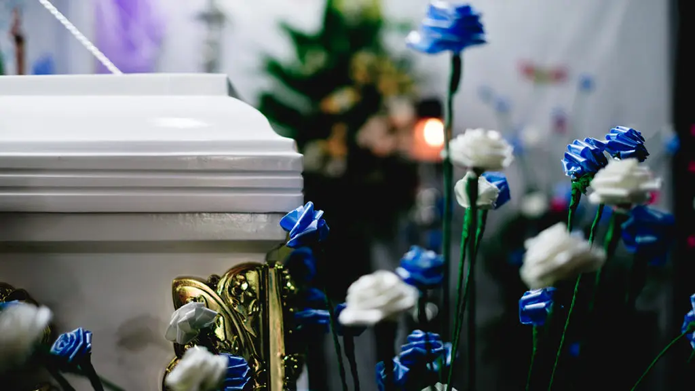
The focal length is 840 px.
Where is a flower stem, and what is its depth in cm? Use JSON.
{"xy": [447, 185], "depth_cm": 85.1}
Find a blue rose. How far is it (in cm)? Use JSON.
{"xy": [648, 233], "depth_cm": 80.7}
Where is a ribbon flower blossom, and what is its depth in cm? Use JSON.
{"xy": [624, 184], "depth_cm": 73.0}
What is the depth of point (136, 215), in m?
0.974
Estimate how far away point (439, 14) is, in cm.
84.4
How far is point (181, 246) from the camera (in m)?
0.995
